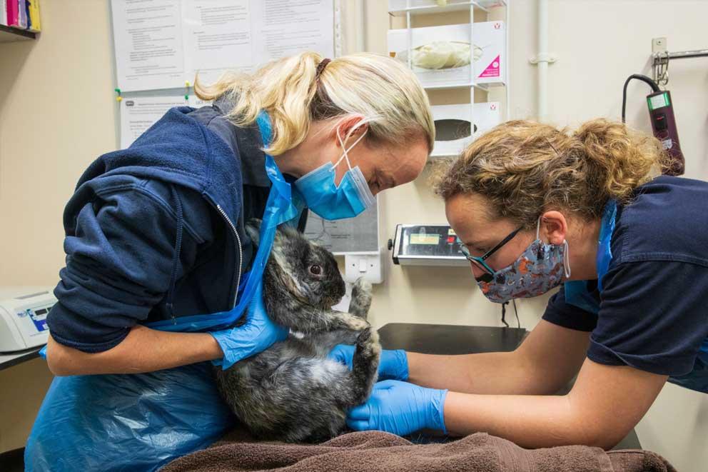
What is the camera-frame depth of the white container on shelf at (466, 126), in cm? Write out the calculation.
Edge pixels: (433, 119), (501, 119)
Physical span parallel to the image plane ≈ 26.3 cm
Span in pixels = 501 - 433 = 68 px
Focal length ≈ 530 px
Depth = focal length × physical span / span in pixels = 530 × 26.3 / 68 = 205.0 cm
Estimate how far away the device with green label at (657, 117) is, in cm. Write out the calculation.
Edge pixels: (642, 74), (663, 172)
Physical span parallel to the image plane ≈ 34.7 cm
Span in pixels = √((663 - 642)² + (172 - 74)²) = 100 px
Depth = focal length × physical span / span in pixels = 530 × 34.7 / 100 = 183.9 cm
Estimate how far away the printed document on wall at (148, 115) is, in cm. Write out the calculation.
Edge pixels: (119, 145), (188, 99)
Physical span parallel to the image plane ≈ 38.5 cm
Span in pixels = √((188 - 119)² + (145 - 99)²) = 83 px
Depth = focal length × physical span / span in pixels = 530 × 38.5 / 83 = 245.8 cm
